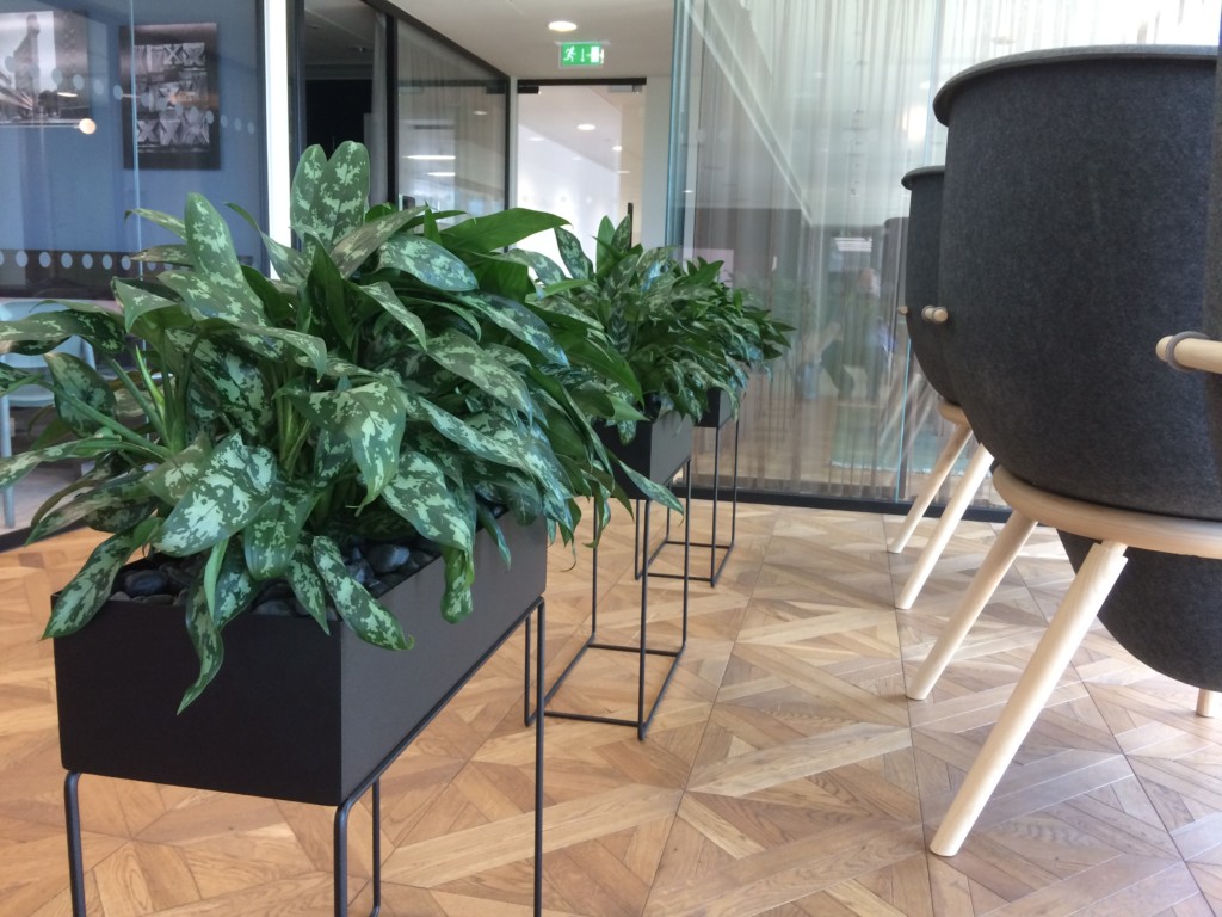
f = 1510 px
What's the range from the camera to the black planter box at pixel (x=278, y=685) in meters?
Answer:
1.37
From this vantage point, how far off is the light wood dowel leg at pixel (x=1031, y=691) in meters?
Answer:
2.02
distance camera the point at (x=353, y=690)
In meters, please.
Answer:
1.38
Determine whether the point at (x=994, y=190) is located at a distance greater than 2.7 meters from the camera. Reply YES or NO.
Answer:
NO.
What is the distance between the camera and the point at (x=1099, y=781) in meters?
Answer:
2.29
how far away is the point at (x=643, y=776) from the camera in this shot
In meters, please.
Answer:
2.26
